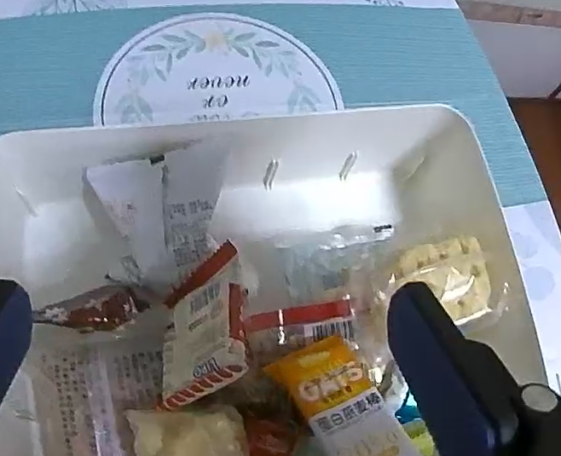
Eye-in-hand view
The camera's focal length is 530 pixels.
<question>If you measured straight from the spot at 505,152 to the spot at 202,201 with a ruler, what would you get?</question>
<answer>30.2 cm</answer>
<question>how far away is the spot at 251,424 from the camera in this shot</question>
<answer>29.1 cm</answer>
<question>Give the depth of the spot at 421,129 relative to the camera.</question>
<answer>36.5 cm</answer>
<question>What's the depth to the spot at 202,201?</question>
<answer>30.4 cm</answer>
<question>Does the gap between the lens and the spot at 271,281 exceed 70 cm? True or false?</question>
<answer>False</answer>
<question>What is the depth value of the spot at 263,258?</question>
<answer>36.8 cm</answer>
